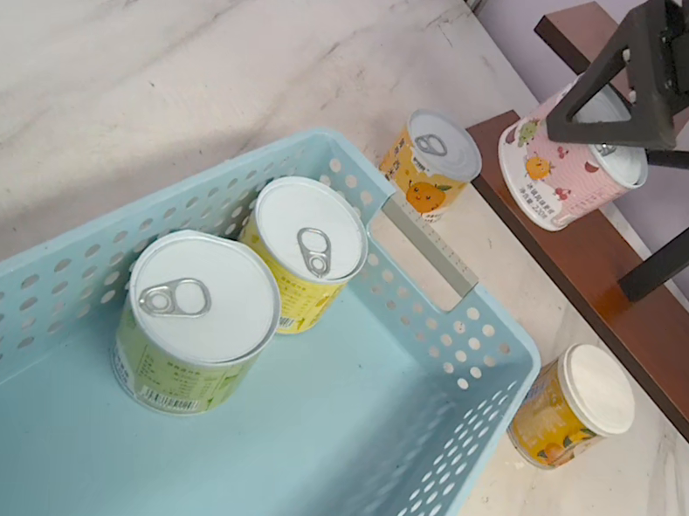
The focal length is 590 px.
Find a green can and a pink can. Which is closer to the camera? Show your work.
Green can: pixel (199, 317), depth ≈ 29.5 cm
Pink can: pixel (566, 179), depth ≈ 35.9 cm
Depths: 29.5 < 35.9
Closer: green can
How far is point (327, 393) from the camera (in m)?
0.38
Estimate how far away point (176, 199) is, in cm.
30.5
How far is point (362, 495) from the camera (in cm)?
35.8
